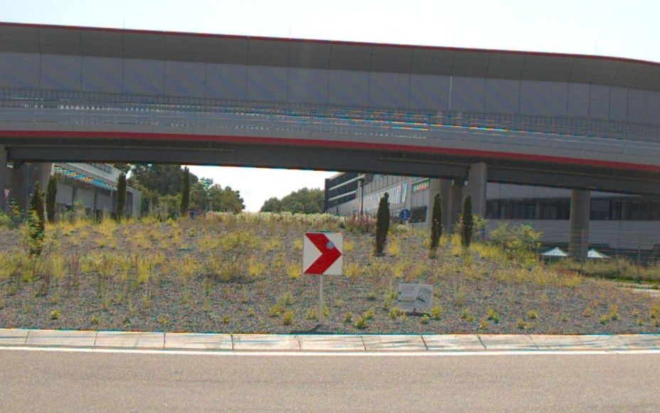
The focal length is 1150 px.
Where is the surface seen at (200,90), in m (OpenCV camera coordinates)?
(-7.91, -6.81, 70.35)

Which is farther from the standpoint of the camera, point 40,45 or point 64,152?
point 40,45

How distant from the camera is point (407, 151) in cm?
6036

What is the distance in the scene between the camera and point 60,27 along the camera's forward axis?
68452mm

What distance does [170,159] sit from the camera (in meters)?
60.1

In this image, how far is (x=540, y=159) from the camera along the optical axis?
193ft

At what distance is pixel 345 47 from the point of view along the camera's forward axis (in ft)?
228

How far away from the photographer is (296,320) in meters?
14.6

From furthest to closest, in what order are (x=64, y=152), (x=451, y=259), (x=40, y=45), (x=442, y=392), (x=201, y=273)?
(x=40, y=45)
(x=64, y=152)
(x=451, y=259)
(x=201, y=273)
(x=442, y=392)

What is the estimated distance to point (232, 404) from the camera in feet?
30.9

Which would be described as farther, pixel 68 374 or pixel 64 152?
pixel 64 152

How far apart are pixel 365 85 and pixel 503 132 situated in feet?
46.9

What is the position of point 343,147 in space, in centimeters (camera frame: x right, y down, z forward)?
(66, -286, 5859)

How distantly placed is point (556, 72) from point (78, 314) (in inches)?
2341

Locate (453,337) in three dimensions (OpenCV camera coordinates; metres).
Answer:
(1.50, 1.52, 14.01)

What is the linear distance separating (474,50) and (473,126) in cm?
451

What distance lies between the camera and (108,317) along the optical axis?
14636mm

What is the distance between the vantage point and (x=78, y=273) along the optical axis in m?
19.3

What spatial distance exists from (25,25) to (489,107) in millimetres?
28512

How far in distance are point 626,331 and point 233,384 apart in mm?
7422

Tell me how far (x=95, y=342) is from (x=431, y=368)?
151 inches

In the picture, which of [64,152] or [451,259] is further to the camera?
[64,152]

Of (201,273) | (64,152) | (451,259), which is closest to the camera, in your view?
(201,273)
